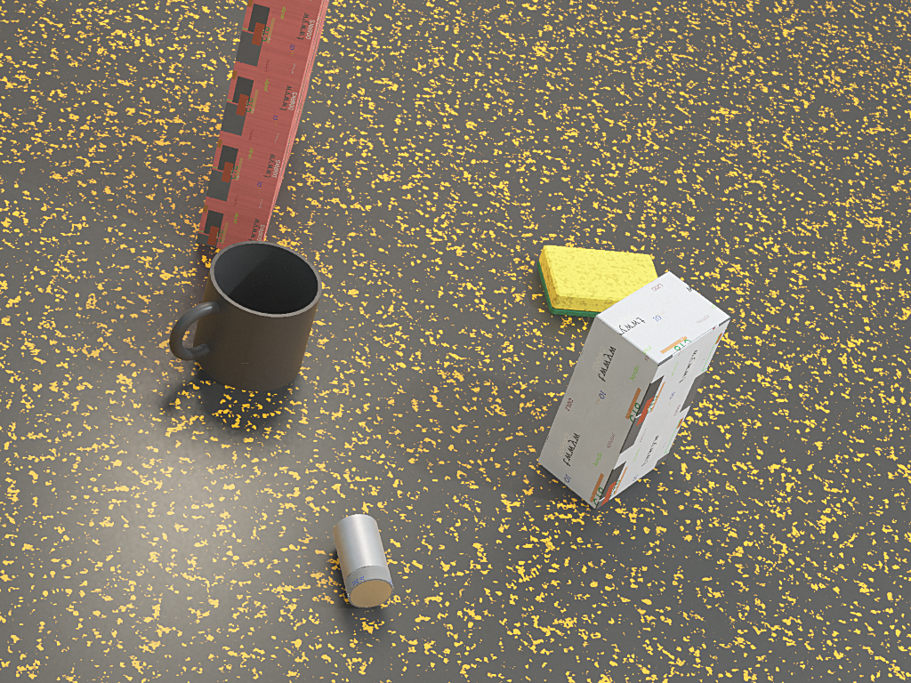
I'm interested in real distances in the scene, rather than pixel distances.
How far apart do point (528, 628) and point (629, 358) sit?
0.691 ft

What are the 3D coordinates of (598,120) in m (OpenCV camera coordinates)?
(0.140, -0.216, 1.968)

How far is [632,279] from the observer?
1755 millimetres

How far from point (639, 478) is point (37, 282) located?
1.652ft

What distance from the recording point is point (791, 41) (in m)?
2.173

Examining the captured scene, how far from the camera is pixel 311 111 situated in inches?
73.24

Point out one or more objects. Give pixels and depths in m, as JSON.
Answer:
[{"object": "mug", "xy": [247, 334], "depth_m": 1.531}, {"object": "battery", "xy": [362, 561], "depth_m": 1.426}]

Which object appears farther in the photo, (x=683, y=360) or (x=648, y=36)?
(x=648, y=36)

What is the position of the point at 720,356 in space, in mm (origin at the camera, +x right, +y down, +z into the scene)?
(230, 13, 1747)

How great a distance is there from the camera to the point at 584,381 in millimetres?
1523

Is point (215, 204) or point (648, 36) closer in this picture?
point (215, 204)

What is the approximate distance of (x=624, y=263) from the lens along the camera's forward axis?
176.9 centimetres

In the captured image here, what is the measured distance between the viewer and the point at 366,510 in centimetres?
150.8

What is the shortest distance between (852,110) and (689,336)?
0.691 meters

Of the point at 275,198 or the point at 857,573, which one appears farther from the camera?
the point at 275,198

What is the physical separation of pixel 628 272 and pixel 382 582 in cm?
45.9

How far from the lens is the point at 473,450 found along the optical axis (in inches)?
62.37

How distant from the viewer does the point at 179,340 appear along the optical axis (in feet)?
5.001
